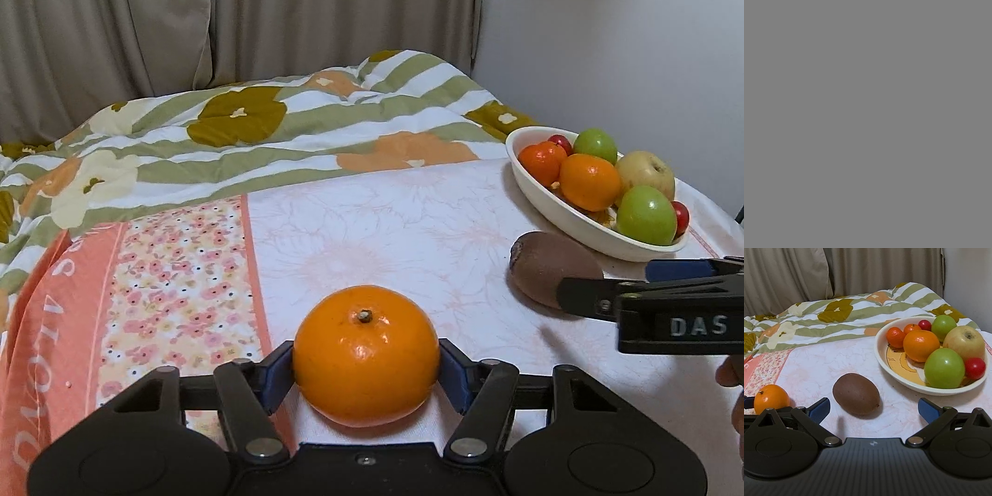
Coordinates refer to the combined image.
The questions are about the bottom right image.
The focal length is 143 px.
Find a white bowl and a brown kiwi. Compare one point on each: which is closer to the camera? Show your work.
White bowl: pixel (880, 355), depth ≈ 21.2 cm
Brown kiwi: pixel (856, 396), depth ≈ 16.1 cm
Compare the depths: 16.1 < 21.2
Answer: brown kiwi
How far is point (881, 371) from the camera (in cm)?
22.6
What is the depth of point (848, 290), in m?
1.142
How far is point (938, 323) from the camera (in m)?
0.234
